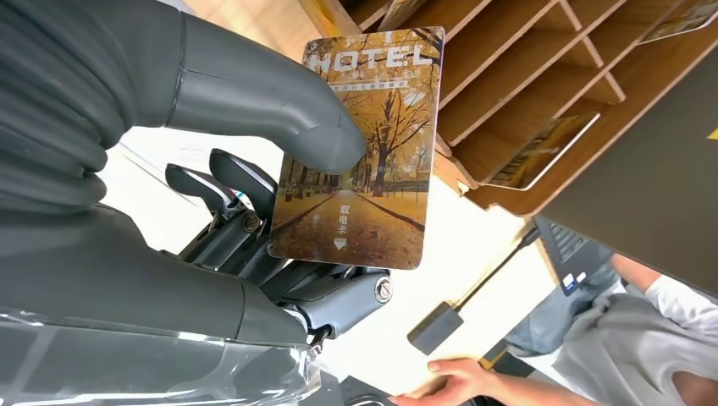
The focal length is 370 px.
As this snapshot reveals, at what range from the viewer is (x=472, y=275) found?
17.87 inches

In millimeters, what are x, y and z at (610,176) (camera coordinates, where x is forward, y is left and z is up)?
(368, -257, 32)

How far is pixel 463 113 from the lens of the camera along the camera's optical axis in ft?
0.675

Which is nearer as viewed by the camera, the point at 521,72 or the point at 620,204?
the point at 521,72

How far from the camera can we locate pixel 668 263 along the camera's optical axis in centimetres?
27.9

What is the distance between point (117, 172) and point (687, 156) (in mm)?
468

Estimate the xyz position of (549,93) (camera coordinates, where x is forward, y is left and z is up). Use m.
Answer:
(0.216, -0.115, 0.068)

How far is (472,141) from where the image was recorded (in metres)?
0.231

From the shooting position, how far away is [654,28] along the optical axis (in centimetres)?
20.4

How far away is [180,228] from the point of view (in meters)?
0.272

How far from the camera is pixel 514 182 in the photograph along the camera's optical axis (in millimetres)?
187

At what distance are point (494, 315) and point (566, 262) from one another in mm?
130

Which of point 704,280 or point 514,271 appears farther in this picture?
point 514,271

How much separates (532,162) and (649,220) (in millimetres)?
206

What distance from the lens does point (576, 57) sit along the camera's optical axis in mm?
211

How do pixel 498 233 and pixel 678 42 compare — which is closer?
pixel 678 42

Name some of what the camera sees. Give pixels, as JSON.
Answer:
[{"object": "room key", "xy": [394, 182]}]

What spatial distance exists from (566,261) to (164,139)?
525mm
